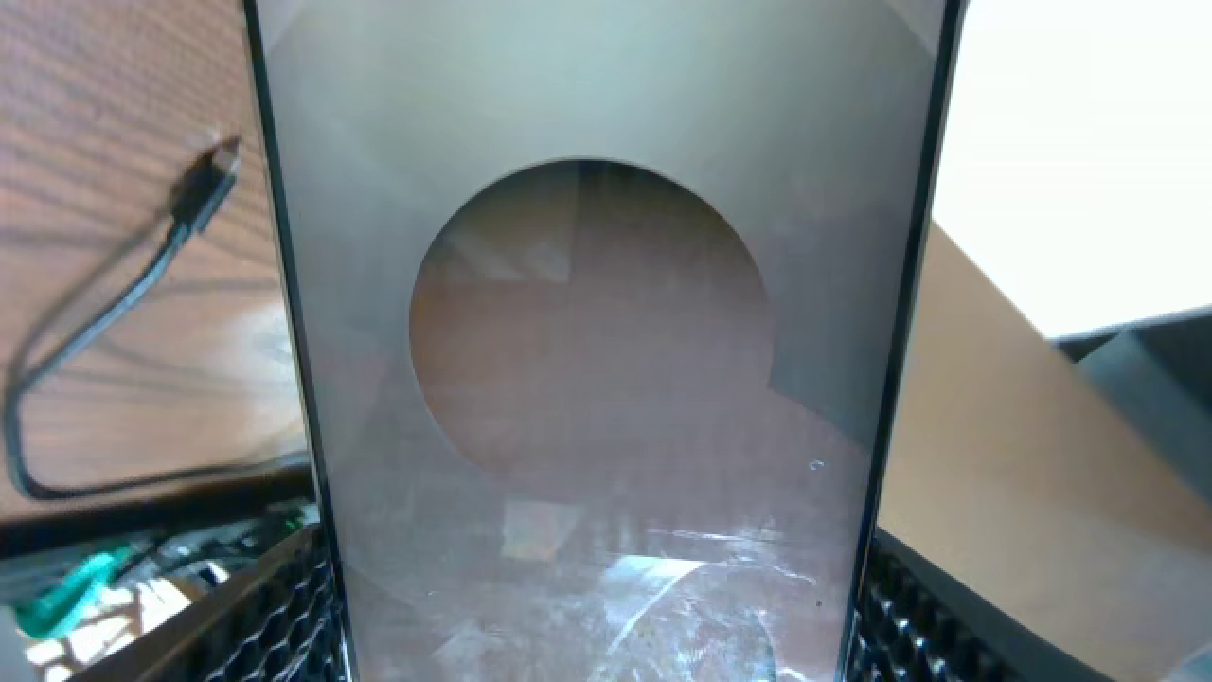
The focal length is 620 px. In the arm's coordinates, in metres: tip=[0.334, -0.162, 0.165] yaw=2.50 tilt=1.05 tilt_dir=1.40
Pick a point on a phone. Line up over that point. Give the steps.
Phone: pixel (678, 461)
Going straight down, the gripper lands at: (604, 559)
Error right in the picture ≈ 0.017 m
Error up in the picture ≈ 0.016 m
Picture right, in the arm's axes = (cos(yaw), sin(yaw)) = (cos(2.50), sin(2.50)) = (-0.801, 0.598)
Picture up, in the arm's axes = (-sin(yaw), cos(yaw)) = (-0.598, -0.801)
Move = error right × picture right + error up × picture up = 0.017 × (-0.801, 0.598) + 0.016 × (-0.598, -0.801) = (-0.023, -0.003) m
Goal = tip + move = (0.334, -0.162) + (-0.023, -0.003) = (0.311, -0.165) m
Length of the move = √((-0.023)² + (-0.003)²) = 0.023 m
Lined up before the move (within 0.02 m)? 0.023 ≥ 0.02, so no
